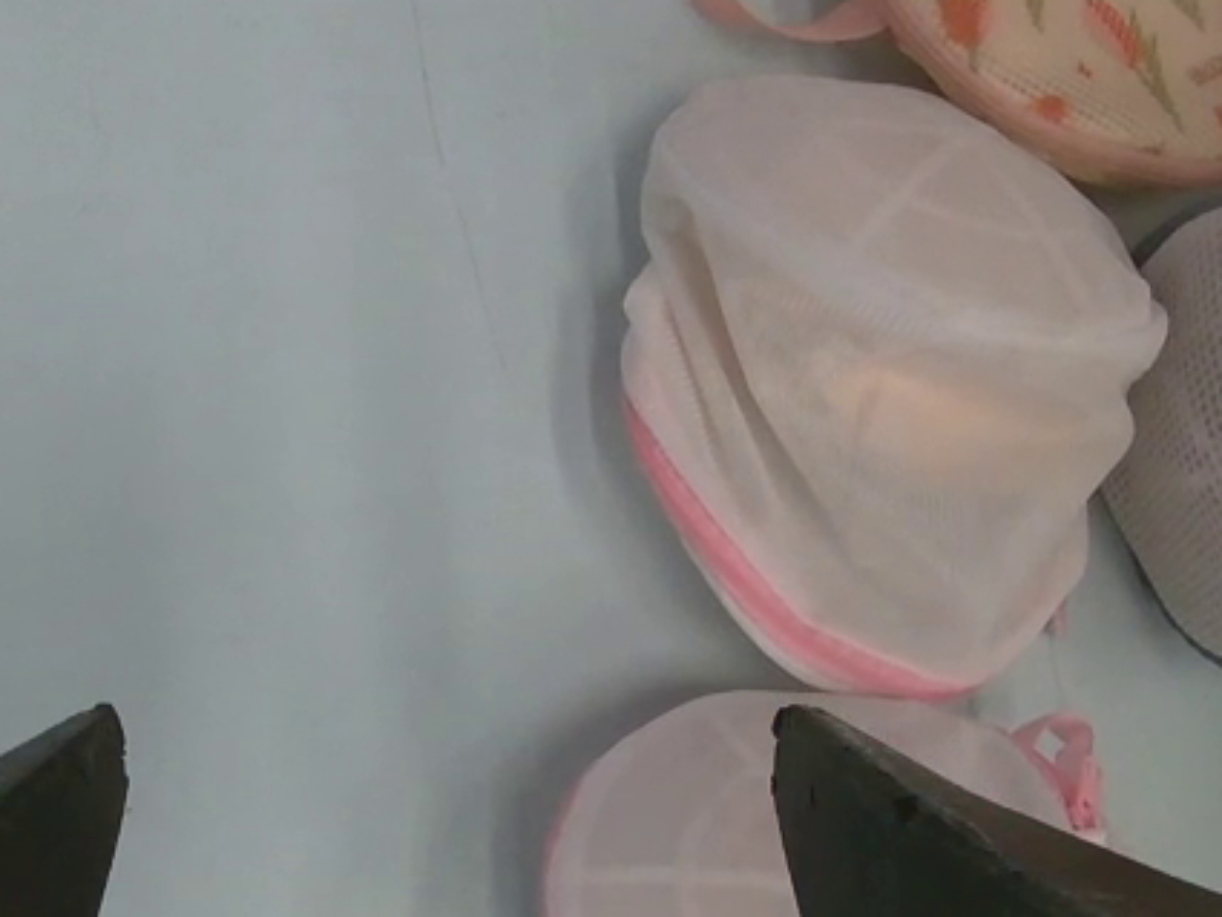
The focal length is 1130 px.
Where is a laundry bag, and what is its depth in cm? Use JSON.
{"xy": [889, 343], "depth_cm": 30.6}
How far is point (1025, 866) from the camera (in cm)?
9.1
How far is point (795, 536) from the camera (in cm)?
33.1
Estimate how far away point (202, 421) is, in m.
0.344
